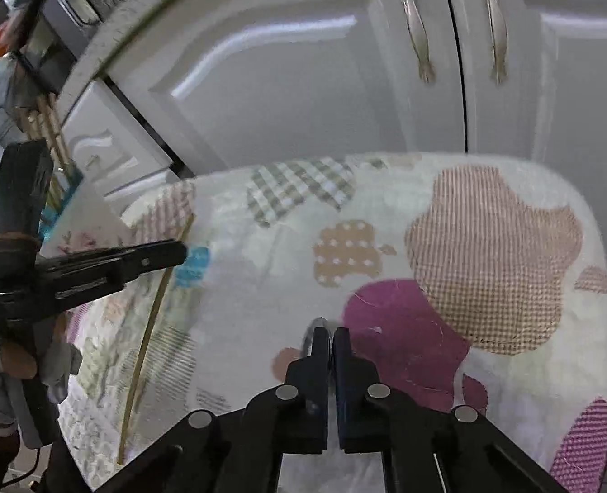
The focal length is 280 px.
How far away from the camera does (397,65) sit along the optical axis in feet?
0.725

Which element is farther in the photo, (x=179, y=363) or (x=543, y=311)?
(x=179, y=363)

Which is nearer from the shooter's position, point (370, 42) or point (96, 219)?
point (370, 42)

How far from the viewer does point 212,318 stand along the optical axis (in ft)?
0.634

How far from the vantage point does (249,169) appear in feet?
0.914

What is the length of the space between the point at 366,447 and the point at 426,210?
0.480 feet

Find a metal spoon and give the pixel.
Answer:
(319, 321)

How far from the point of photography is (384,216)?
179 millimetres

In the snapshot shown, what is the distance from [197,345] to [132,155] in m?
0.412

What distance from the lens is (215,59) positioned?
0.854 ft

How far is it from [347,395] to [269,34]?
306 millimetres

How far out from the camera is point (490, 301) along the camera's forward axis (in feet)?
0.396

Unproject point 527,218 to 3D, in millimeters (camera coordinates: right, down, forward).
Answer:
(139, -21, 133)

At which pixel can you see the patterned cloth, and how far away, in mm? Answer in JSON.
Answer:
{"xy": [480, 239], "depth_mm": 142}

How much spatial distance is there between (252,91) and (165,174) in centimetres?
23.6

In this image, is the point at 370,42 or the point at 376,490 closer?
the point at 376,490

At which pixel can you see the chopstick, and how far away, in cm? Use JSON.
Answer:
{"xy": [145, 334], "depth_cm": 21.6}

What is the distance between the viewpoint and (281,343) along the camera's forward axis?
0.161m

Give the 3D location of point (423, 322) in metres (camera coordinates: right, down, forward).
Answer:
(0.063, 0.039, 0.133)

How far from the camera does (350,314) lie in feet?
0.502
